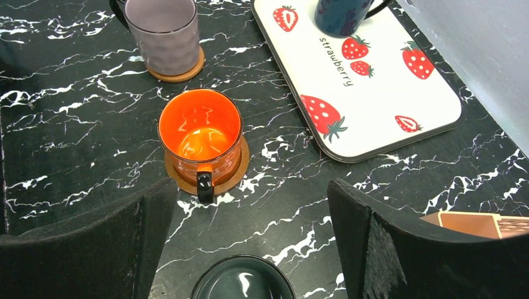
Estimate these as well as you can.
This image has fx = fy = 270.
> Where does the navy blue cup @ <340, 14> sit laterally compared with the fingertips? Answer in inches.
5.3 in right, approximately.
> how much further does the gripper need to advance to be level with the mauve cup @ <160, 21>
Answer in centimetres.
Something like 27.0 cm.
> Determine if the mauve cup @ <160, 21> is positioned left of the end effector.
Yes
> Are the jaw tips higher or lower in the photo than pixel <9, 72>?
The jaw tips are lower in the photo.
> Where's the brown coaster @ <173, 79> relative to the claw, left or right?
The answer is left.
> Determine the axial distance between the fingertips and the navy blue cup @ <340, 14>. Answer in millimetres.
Roughly 368 mm.
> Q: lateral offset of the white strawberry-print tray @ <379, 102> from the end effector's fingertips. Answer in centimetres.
Close to 19.4 cm right.
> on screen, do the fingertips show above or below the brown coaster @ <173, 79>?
The fingertips appear below the brown coaster @ <173, 79> in the image.
